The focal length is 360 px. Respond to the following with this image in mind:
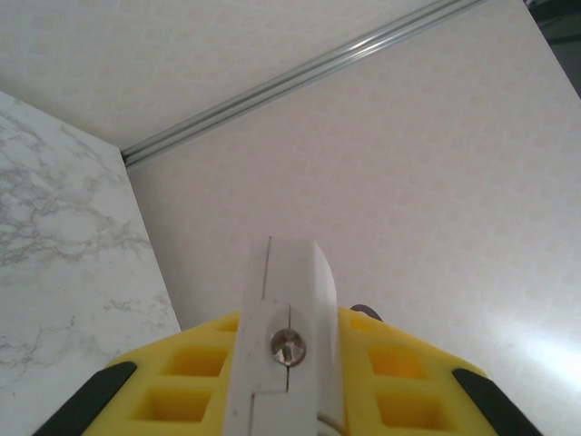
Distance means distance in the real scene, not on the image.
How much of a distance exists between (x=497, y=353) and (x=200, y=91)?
795 millimetres

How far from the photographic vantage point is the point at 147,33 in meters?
0.535

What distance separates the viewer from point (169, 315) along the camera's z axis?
0.697 meters

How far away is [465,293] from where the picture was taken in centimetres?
71.1

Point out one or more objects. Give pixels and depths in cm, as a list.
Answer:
- metal rail (300, 73): 79.3 cm
- pale wall (418, 182): 75.2 cm

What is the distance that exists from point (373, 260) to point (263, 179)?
297mm

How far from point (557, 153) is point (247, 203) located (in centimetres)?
65.7

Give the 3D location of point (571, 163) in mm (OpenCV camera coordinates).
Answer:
(575, -107, 716)

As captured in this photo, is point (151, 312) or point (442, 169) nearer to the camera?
point (151, 312)

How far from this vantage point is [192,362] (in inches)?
2.80

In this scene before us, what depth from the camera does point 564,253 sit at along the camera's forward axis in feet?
2.292

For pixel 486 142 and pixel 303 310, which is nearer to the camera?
pixel 303 310

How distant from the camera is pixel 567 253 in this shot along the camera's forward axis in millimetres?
698

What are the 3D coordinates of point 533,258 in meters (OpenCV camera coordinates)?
(0.488, 0.084, 0.704)

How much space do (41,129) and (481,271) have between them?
0.835m

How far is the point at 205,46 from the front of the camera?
61.1 cm

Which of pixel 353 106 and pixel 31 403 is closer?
pixel 31 403

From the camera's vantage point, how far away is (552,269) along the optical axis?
69.8cm
